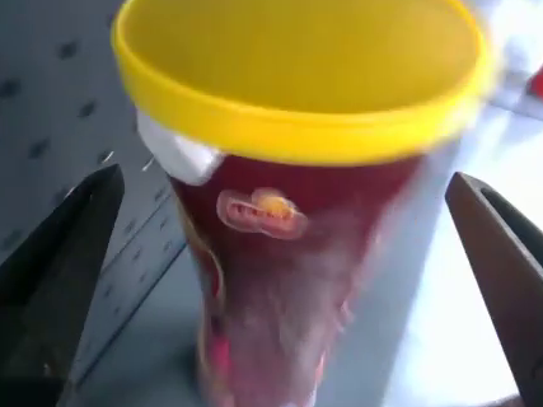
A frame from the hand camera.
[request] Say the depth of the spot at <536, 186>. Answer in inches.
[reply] Roughly 14.9 inches.
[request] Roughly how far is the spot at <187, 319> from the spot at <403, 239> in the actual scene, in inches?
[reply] My estimate is 6.8 inches.
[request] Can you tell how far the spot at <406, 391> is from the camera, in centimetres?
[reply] That's 24.3 centimetres.
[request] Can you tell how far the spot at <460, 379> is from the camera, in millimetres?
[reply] The camera is 252 millimetres from the spot at <460, 379>.
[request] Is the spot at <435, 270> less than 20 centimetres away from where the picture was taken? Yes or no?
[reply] no
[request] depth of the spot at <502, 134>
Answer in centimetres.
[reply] Looks like 42.0 centimetres.
